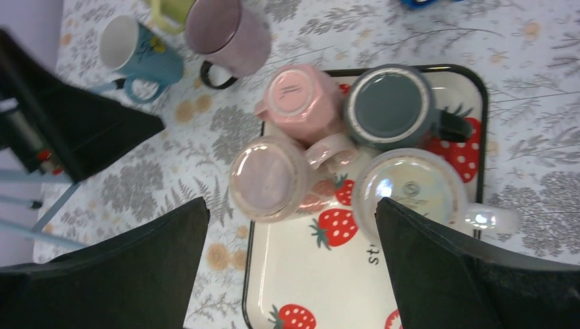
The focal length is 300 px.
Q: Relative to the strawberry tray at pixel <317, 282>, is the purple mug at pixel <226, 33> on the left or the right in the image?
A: Left
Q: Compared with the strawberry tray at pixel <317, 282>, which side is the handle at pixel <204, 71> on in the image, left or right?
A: Left
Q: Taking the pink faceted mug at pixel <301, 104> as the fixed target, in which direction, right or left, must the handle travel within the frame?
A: Right
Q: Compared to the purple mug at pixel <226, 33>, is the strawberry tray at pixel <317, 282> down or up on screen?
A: Down
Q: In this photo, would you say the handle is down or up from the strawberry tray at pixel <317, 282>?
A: Up
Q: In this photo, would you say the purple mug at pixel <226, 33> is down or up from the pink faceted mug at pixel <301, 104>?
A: Up
